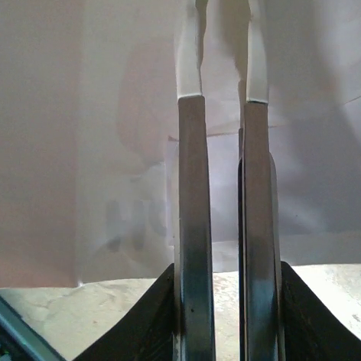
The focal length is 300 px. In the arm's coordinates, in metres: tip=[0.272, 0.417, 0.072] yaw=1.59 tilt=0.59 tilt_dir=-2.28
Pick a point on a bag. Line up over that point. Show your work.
Bag: pixel (346, 146)
Spot straight below the gripper: (228, 278)
Gap right in the picture ≈ 0.028 m
Gap up in the picture ≈ 0.040 m
Picture right, in the arm's axes = (cos(yaw), sin(yaw)) = (cos(1.59), sin(1.59)) = (-0.019, 1.000)
Picture up, in the arm's axes = (-sin(yaw), cos(yaw)) = (-1.000, -0.019)
Move = gap right × picture right + gap up × picture up = 0.028 × (-0.019, 1.000) + 0.040 × (-1.000, -0.019) = (-0.041, 0.027) m
Target = tip + move = (0.272, 0.417) + (-0.041, 0.027) = (0.231, 0.444) m
Length of the move = √((-0.041)² + 0.027²) = 0.049 m
Already lined up (within 0.02 m)? 0.049 ≥ 0.02, so no
